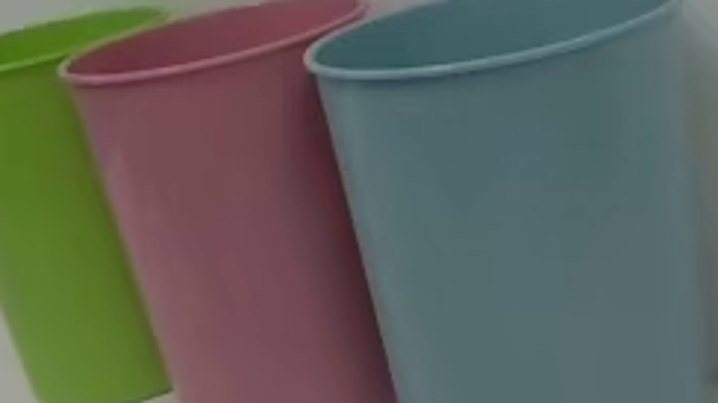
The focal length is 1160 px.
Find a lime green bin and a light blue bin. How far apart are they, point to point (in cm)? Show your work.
Lime green bin: at (42, 198), depth ≈ 67.7 cm
Light blue bin: at (528, 254), depth ≈ 46.0 cm
Offset in the image plane ≈ 27.0 cm
Depth offset = 67.7 - 46.0 = 21.7 cm
Distance = √(offset in the image plane² + depth offset²) = √(27.0² + 21.7²) = 34.6 cm
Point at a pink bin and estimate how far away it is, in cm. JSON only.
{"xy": [242, 225], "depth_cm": 56.9}
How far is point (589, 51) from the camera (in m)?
0.428
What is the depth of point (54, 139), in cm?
66.1
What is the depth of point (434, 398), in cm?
51.5
